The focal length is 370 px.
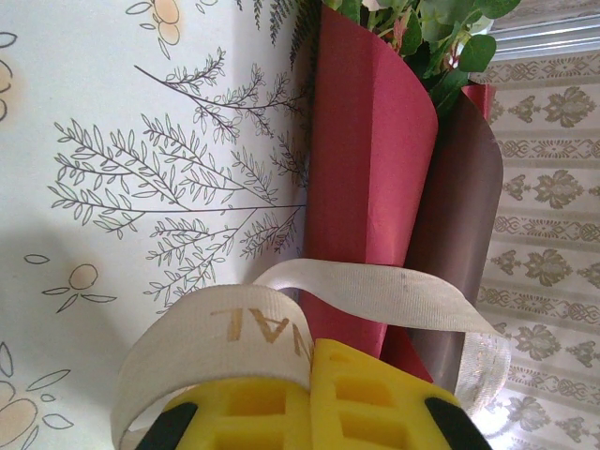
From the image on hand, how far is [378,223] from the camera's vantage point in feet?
0.51

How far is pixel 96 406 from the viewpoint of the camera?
0.12 m

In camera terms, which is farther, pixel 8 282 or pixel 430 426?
pixel 8 282

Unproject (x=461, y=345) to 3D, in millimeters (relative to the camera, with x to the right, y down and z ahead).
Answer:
(88, 66, 201)

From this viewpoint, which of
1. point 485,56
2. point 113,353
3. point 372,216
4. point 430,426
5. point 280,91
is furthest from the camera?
point 485,56

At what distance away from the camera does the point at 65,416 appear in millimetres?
112

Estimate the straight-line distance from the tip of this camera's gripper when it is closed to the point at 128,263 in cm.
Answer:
7.3

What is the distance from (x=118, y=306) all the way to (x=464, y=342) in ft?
0.57

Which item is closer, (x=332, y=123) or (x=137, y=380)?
(x=137, y=380)

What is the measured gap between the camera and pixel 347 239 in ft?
0.53

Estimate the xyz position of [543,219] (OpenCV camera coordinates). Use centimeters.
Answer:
(43.4, -1.0, 65.4)

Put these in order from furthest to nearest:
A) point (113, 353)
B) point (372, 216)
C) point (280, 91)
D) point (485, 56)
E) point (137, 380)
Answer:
point (485, 56) > point (280, 91) > point (372, 216) > point (113, 353) > point (137, 380)

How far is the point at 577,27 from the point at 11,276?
2.613ft

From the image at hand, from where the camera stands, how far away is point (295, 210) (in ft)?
0.69

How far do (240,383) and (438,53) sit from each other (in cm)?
26.8

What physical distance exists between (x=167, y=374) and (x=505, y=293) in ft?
2.46

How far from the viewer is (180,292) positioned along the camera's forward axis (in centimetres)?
14.6

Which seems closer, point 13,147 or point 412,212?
point 13,147

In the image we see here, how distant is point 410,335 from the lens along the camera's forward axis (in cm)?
18.7

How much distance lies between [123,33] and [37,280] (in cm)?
7.9

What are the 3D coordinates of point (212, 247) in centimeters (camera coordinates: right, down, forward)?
(-3.9, 0.9, 15.8)

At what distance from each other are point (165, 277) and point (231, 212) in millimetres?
42

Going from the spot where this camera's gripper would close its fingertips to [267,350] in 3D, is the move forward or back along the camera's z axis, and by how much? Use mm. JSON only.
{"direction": "back", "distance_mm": 21}

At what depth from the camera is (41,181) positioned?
3.93 inches

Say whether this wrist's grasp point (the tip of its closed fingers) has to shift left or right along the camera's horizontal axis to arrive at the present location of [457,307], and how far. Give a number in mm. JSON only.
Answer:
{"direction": "right", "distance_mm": 66}

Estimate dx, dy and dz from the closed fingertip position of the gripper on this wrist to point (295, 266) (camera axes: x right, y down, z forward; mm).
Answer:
(-5, -15, 80)

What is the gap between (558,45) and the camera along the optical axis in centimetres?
61.9
